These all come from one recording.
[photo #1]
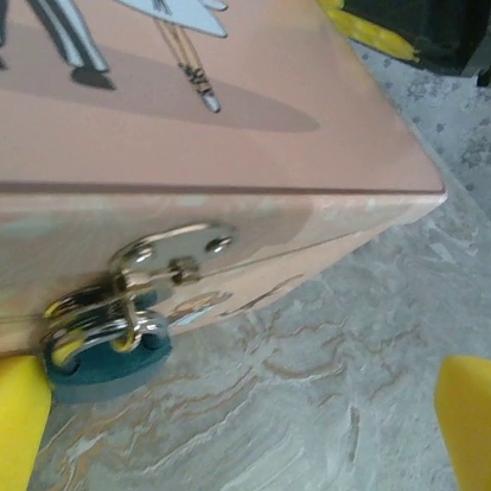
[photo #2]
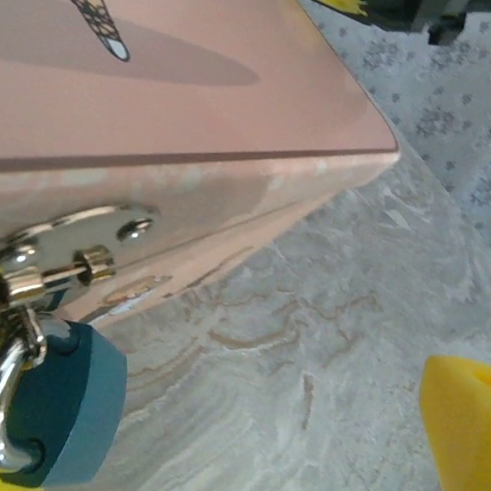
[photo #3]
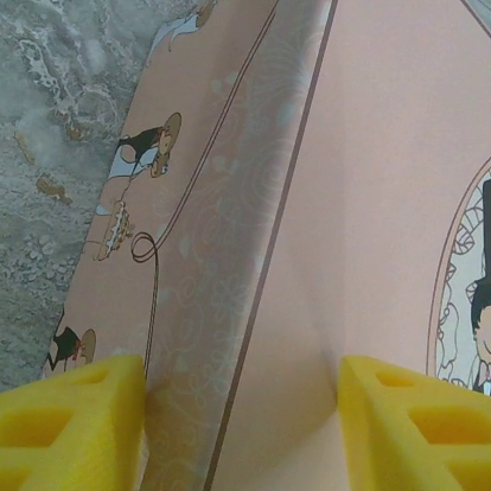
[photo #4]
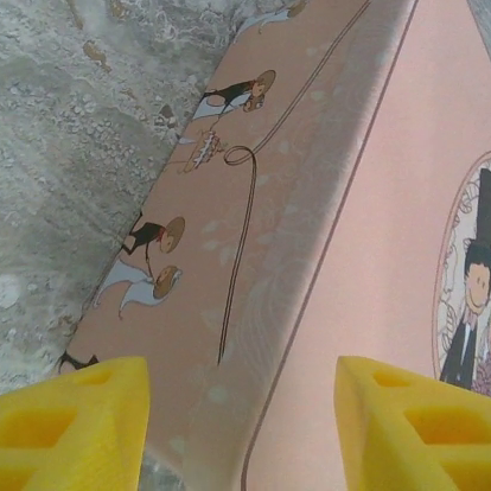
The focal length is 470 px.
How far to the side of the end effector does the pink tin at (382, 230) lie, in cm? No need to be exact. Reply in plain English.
Close to 4 centimetres to the right.
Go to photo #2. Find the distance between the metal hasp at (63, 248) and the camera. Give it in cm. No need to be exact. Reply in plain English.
The metal hasp at (63, 248) sits about 7 centimetres away.
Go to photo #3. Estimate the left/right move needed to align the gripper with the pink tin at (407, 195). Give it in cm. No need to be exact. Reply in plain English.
Estimate: 4 centimetres to the right.
